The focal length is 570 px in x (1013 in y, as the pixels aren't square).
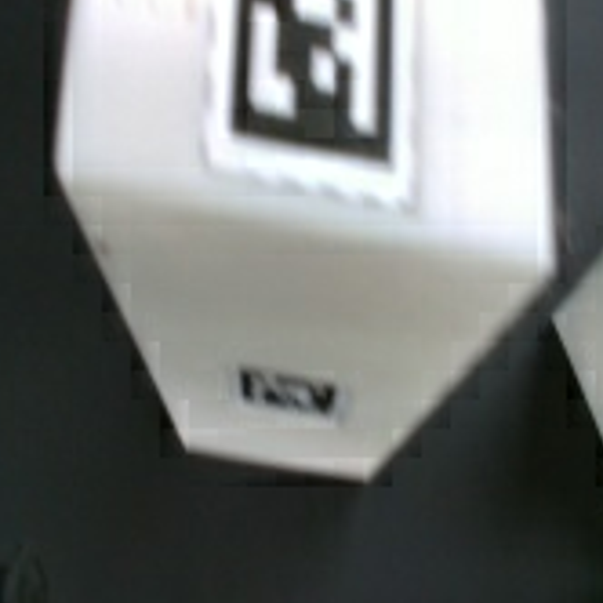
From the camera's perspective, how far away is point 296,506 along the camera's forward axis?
0.18 m

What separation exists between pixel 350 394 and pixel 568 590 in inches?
4.21

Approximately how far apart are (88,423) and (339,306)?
12.0 cm

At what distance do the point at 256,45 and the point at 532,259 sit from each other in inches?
1.39

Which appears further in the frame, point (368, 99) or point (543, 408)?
point (543, 408)

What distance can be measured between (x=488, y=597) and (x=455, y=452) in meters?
0.03

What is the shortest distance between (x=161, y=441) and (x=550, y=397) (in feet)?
0.41

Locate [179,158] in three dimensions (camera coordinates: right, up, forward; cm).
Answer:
(-1.4, 0.9, 6.6)

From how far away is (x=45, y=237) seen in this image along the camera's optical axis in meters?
0.19

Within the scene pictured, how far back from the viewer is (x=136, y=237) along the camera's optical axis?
0.07 meters

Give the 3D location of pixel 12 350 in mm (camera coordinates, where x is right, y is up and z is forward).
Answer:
(-89, -9, 179)

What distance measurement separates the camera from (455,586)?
0.583 feet

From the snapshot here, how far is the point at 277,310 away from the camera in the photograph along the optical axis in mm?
86

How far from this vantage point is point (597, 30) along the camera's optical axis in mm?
213

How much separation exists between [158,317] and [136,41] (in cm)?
3.4

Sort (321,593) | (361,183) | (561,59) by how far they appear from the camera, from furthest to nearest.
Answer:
(561,59), (321,593), (361,183)

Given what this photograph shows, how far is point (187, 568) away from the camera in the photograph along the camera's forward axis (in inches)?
6.81

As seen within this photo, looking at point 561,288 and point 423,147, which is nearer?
point 423,147

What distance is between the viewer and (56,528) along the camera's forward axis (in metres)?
0.17

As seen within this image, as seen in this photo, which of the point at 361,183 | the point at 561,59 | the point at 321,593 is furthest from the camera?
the point at 561,59

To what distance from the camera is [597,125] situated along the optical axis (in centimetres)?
20.7

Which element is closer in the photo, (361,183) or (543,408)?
(361,183)

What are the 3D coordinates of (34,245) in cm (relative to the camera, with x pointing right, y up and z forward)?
(-8.5, 1.0, 18.5)
